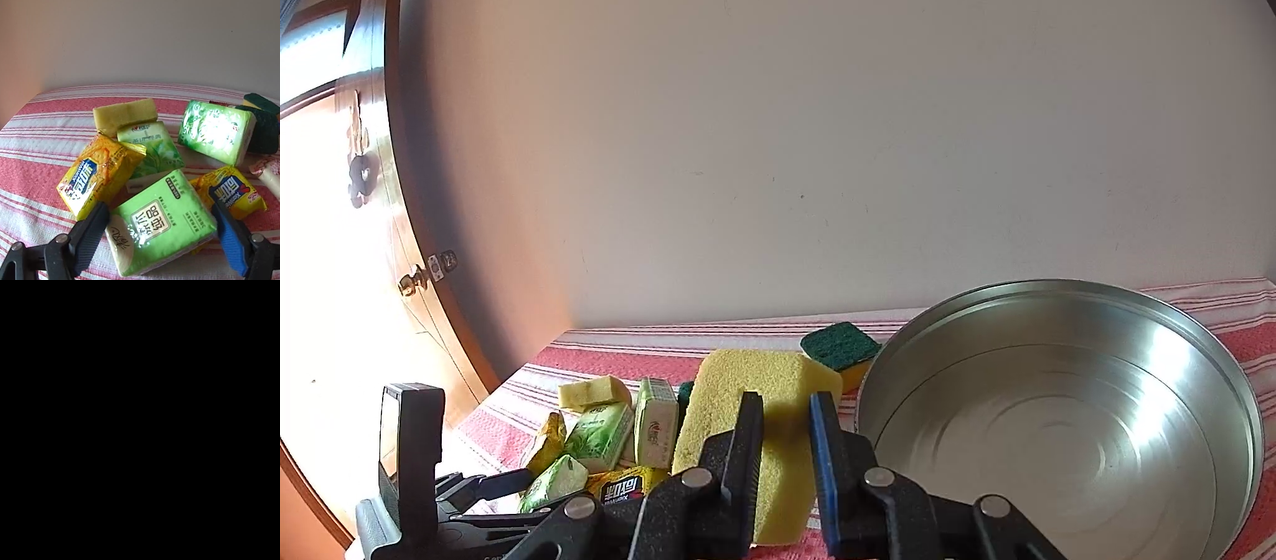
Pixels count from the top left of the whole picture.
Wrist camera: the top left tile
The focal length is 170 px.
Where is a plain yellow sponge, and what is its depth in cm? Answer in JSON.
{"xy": [125, 113], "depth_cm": 16.8}
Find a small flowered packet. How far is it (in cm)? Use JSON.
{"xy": [277, 181], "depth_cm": 13.7}
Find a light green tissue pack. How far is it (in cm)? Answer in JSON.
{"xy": [161, 220], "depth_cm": 9.7}
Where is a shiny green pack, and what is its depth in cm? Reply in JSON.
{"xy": [217, 132], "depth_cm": 15.1}
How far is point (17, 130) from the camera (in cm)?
22.7
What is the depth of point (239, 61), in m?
0.29
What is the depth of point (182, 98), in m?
0.29
